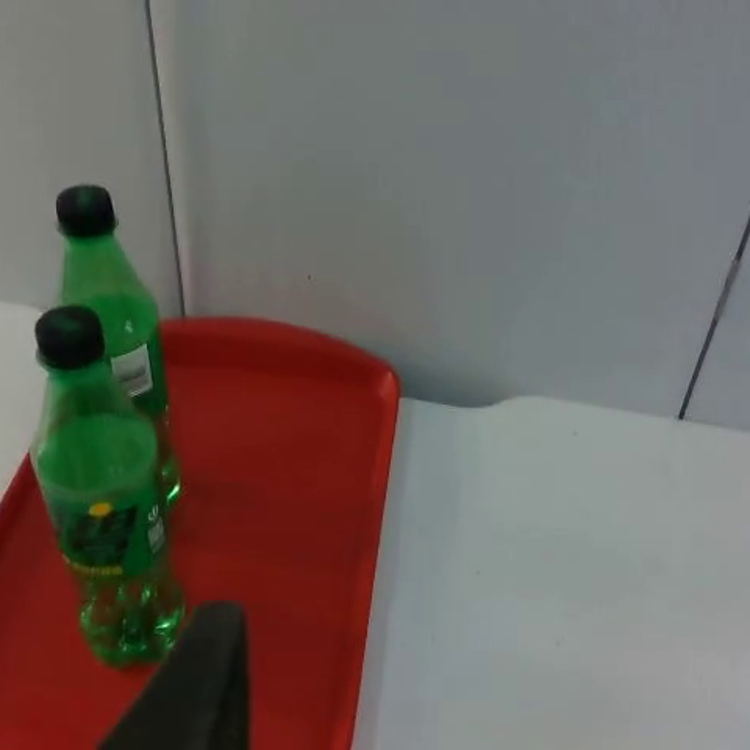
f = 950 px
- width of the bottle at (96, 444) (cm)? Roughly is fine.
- Approx. 6 cm
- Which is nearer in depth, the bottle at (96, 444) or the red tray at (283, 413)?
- The bottle
